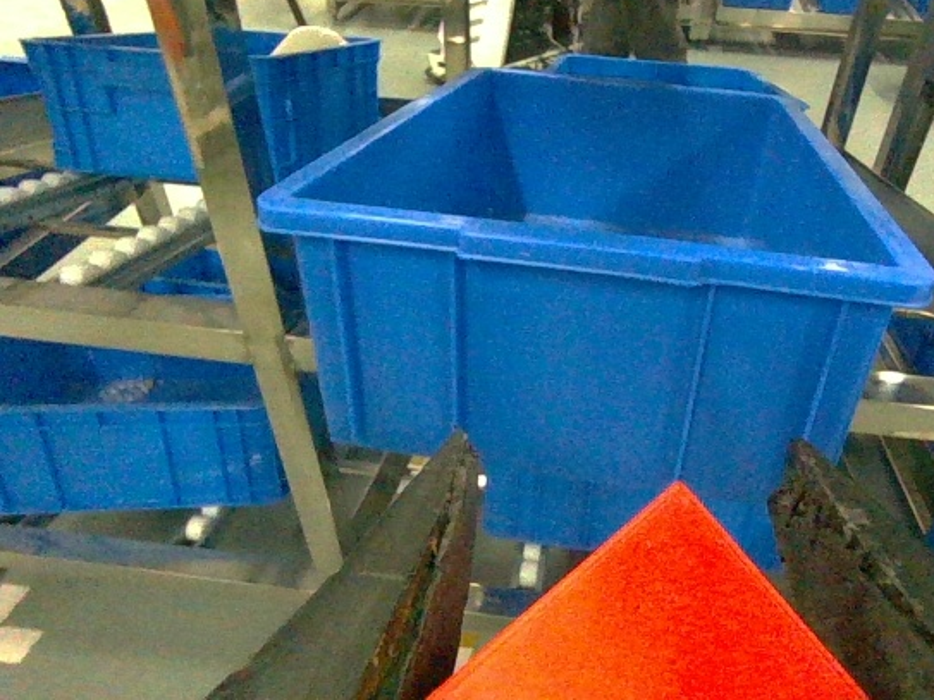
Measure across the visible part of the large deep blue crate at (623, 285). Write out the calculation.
Physical span ≈ 33.5 cm
Endpoints: (308, 312), (923, 261)
Span in the image = √((923 - 308)² + (312 - 261)²) = 617 px
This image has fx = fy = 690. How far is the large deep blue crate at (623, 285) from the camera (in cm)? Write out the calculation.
Depth = focal length · physical span / span in the image = 690 · 33.5 / 617 = 37.5 cm
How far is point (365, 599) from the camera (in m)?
0.067
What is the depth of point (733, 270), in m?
0.337
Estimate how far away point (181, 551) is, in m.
0.858
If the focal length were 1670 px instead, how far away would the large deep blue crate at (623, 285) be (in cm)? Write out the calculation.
Depth = focal length · physical span / span in the image = 1670 · 33.5 / 617 = 90.7 cm
